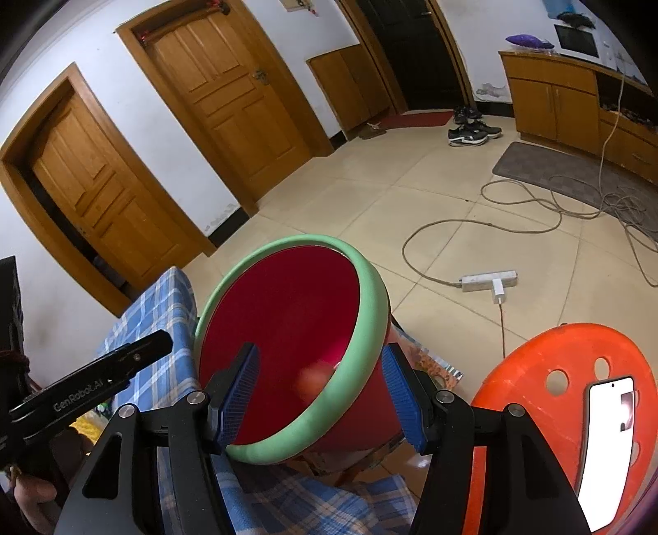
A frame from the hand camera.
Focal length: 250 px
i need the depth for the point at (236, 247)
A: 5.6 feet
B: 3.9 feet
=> A
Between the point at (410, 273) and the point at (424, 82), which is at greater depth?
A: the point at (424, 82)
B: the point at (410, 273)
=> A
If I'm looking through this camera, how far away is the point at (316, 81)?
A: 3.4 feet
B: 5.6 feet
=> B
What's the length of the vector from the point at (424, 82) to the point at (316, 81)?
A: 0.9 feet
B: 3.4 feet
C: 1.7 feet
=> B
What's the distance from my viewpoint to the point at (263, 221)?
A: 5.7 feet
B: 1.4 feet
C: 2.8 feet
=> A
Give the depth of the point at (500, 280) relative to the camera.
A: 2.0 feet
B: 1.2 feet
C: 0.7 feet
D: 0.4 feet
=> A
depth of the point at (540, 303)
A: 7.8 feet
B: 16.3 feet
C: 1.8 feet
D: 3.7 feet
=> C
